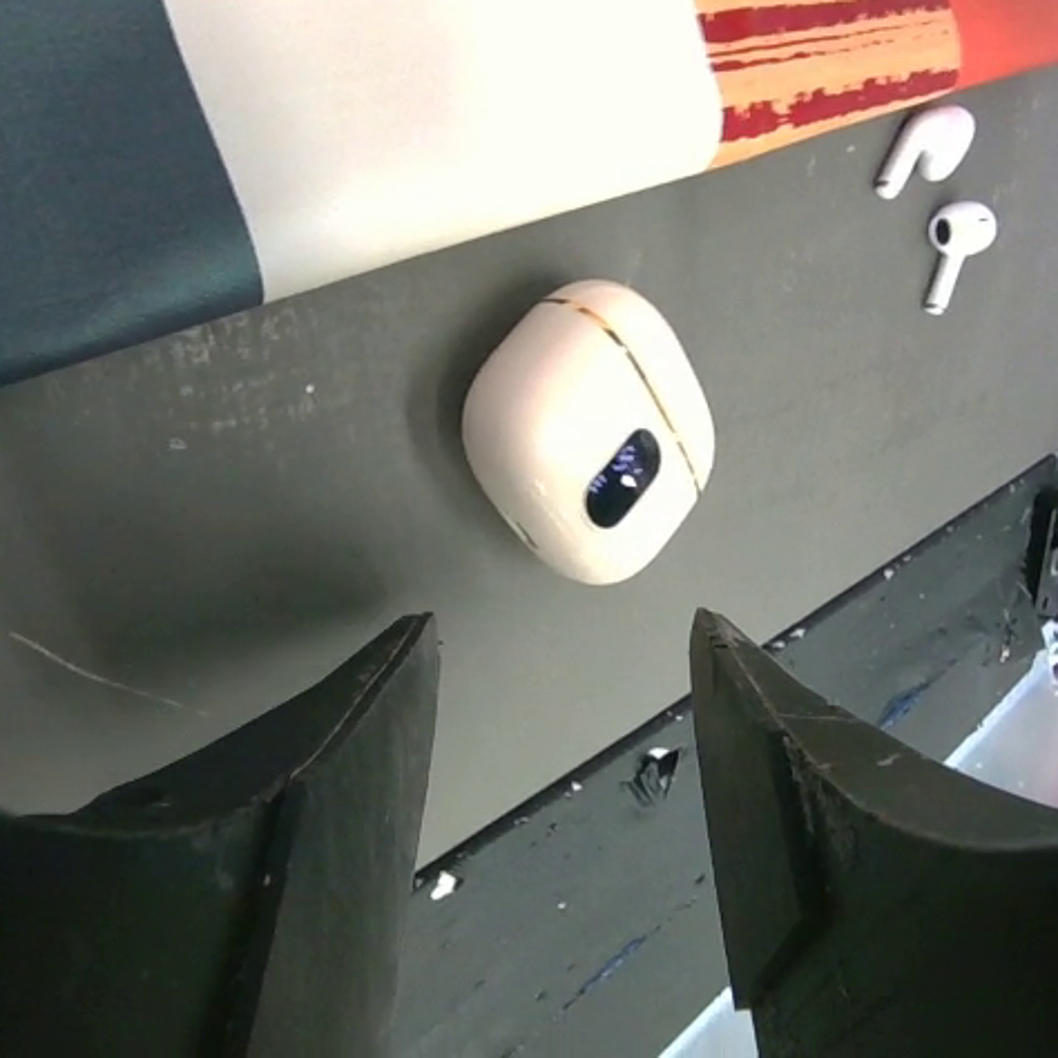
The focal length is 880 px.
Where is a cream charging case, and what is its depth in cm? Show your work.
Position in the image: (585, 422)
Edges: (507, 519), (679, 347)
Apparent size = √((679 - 507)² + (519 - 347)²) = 243 px
True size ≈ 4.3 cm
Distance from the camera = focal length · true size / apparent size = 880 · 4.3 / 243 = 15.6 cm
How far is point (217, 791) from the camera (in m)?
0.077
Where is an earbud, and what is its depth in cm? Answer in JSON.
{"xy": [934, 141], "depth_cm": 22.4}
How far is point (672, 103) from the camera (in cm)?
15.4
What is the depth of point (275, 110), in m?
0.114
